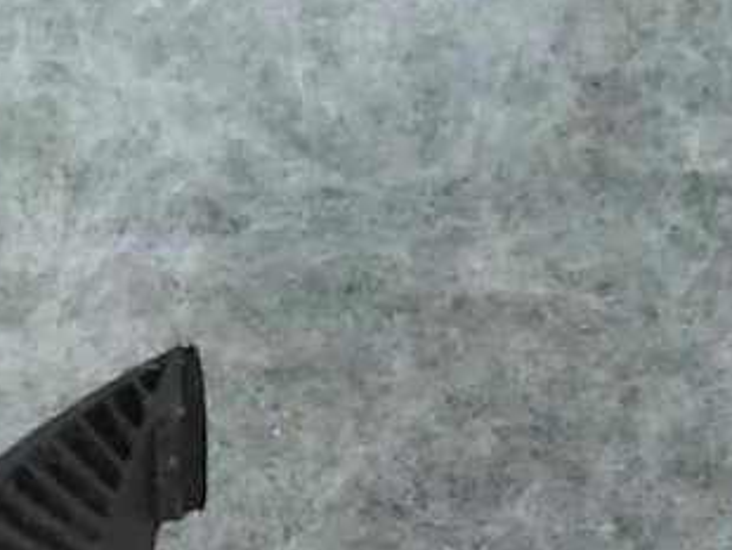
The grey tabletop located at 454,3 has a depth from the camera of 14 cm.
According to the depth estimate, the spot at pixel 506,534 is 15 cm from the camera.
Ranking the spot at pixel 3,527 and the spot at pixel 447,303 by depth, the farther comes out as the spot at pixel 447,303.
